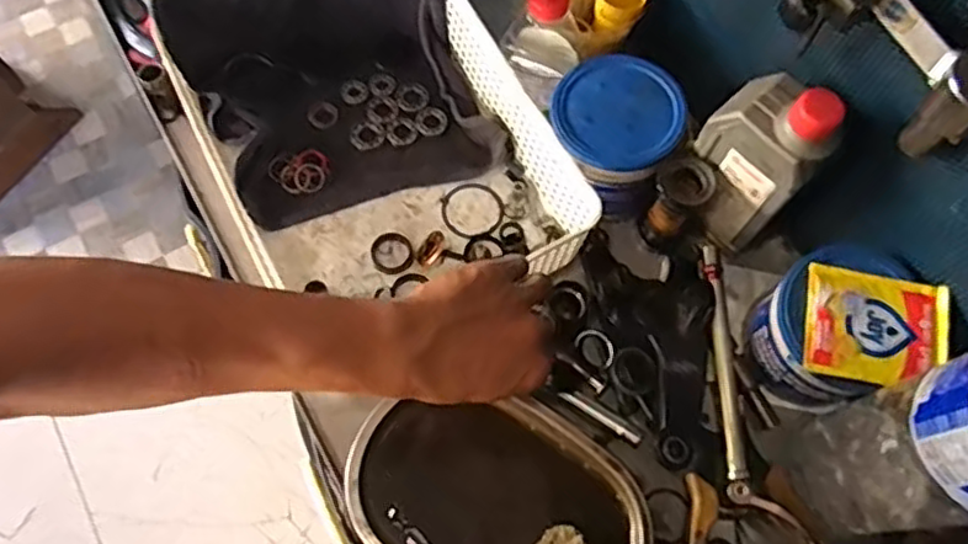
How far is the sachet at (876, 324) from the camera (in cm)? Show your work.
Opposite edges: (804, 324), (950, 324)
Physical span across the view ≈ 10.1 cm
Span in the image = 950 - 804 = 146 px
Focal length ≈ 760 px
Distance from the camera = focal length × physical span / span in the image = 760 × 10.1 / 146 = 52.6 cm
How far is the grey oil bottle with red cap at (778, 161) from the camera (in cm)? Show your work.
Opposite edges: (838, 95), (707, 236)
Physical span across the view ≈ 14.4 cm
Span in the image = √((838 - 707)² + (236 - 95)²) = 192 px
Distance from the camera = focal length × physical span / span in the image = 760 × 14.4 / 192 = 57.0 cm
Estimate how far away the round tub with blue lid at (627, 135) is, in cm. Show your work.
Opposite edges: (619, 54), (619, 218)
Physical span across the view ≈ 13.3 cm
Span in the image = 218 - 54 = 164 px
Distance from the camera = focal length × physical span / span in the image = 760 × 13.3 / 164 = 61.6 cm
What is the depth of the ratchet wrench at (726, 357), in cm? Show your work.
Opposite edges: (711, 245), (740, 502)
Physical span across the view ≈ 19.9 cm
Span in the image = √((740 - 711)² + (502 - 245)²) = 259 px
Distance from the camera = focal length × physical span / span in the image = 760 × 19.9 / 259 = 58.4 cm
